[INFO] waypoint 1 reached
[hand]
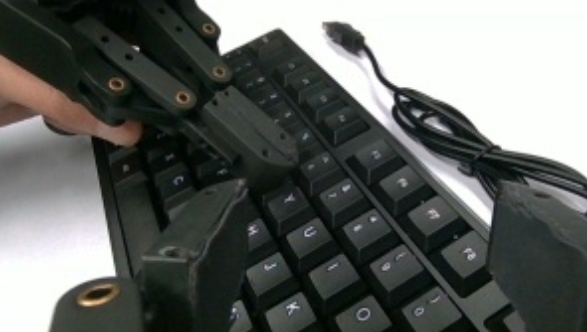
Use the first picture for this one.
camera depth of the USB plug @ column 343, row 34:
266 millimeters
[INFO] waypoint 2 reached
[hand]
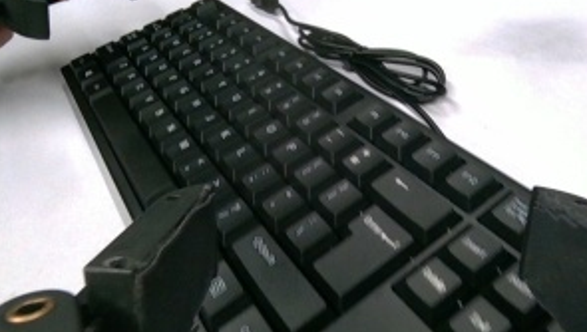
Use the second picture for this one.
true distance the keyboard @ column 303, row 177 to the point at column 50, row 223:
137 millimeters
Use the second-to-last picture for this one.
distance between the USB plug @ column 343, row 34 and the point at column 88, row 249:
184 millimeters
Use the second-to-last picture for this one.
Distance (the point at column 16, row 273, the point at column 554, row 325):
226 millimeters
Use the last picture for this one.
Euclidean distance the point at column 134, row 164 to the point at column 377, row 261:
136 millimeters
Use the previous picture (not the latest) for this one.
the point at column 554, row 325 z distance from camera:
69 millimeters
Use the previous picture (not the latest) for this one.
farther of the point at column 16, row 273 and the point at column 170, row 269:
the point at column 16, row 273
